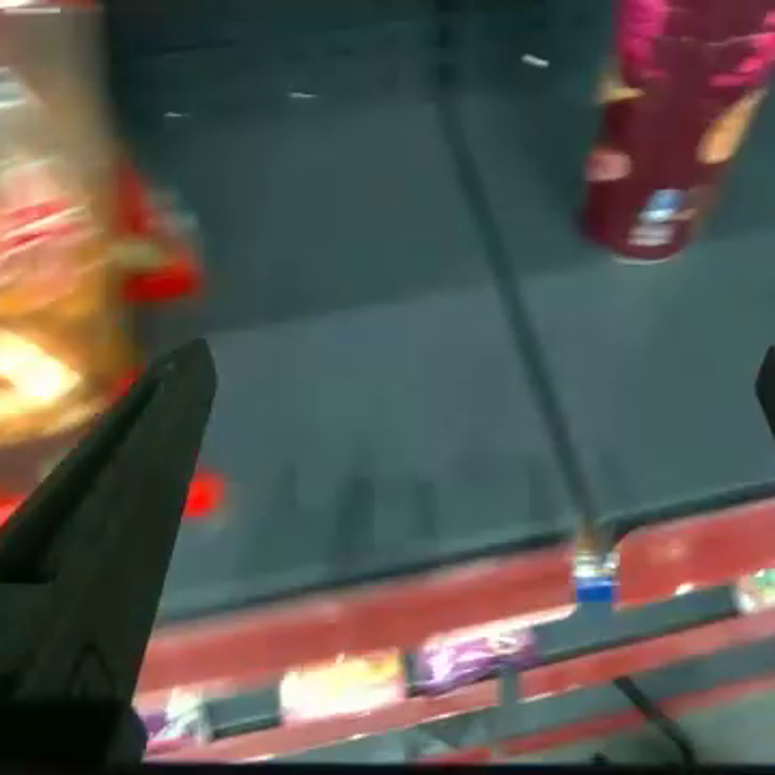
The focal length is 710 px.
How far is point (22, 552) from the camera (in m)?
0.080
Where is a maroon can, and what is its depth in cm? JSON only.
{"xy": [700, 46], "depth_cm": 27.1}
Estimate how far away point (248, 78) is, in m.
0.412
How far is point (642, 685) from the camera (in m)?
1.059
